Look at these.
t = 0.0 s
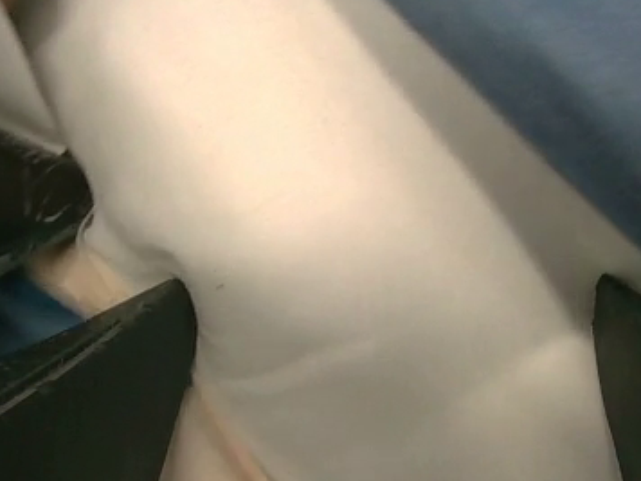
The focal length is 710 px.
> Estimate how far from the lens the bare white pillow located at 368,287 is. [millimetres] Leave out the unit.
135
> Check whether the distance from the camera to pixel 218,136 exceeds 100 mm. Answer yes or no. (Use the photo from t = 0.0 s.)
yes
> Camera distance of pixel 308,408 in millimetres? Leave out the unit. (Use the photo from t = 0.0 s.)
145
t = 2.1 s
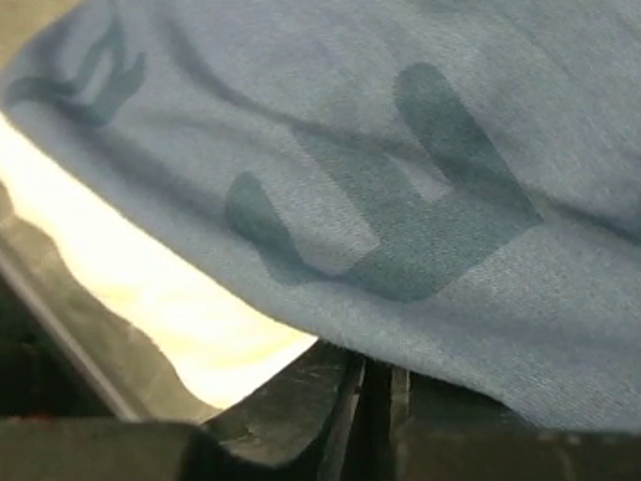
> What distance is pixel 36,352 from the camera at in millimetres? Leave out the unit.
509
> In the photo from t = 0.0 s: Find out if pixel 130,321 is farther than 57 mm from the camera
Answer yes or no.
yes
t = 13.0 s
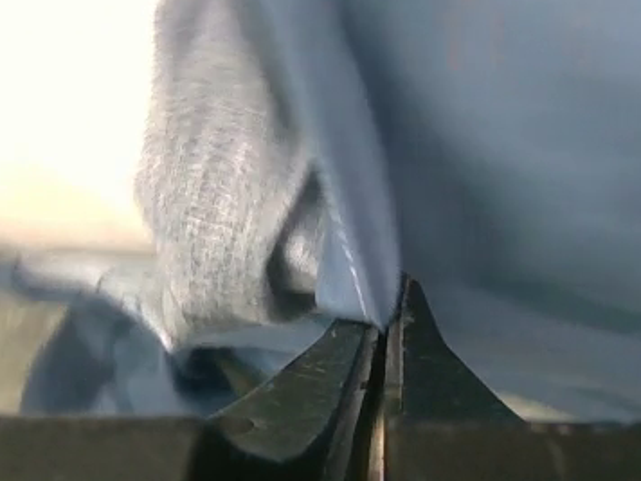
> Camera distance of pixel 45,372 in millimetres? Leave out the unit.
369
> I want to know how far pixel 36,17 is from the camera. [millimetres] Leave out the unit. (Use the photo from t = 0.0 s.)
147
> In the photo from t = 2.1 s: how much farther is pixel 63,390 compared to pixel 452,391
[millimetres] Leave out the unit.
412
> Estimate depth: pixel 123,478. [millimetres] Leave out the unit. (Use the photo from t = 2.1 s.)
34
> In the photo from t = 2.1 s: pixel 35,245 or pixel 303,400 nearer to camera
pixel 303,400
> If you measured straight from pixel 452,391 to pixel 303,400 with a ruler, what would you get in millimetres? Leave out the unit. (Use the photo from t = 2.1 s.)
19
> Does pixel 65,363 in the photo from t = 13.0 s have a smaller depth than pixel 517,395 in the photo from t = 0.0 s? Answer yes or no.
no
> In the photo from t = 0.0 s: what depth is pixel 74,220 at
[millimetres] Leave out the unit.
154
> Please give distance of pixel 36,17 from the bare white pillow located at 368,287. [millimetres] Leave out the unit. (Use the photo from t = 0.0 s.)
85
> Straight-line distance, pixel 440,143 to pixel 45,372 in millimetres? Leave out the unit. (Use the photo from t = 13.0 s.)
278
